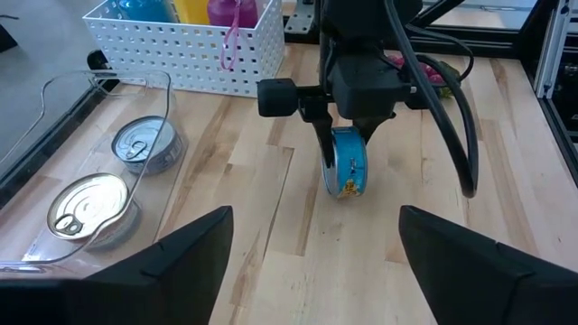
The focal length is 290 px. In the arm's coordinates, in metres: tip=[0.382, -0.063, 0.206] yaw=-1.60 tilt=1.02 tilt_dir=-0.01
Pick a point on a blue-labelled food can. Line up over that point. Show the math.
Blue-labelled food can: at (348, 167)
Where the gripper would land: below the image
Gap right in the image ≈ 0.043 m
Gap up in the image ≈ 0.138 m
Image right, in the arm's axes = (cos(yaw), sin(yaw)) = (cos(-1.60), sin(-1.60)) = (-0.029, -1.000)
Image up, in the arm's axes = (-sin(yaw), cos(yaw)) = (1.000, -0.029)
Move = gap right × image right + gap up × image up = 0.043 × (-0.029, -1.000) + 0.138 × (1.000, -0.029) = (0.137, -0.047) m
Target = tip + move = (0.382, -0.063) + (0.137, -0.047) = (0.519, -0.110) m
Distance to move = √(0.137² + (-0.047)²) = 0.145 m
Lined up to begin with (within 0.02 m)? 0.145 ≥ 0.02, so no
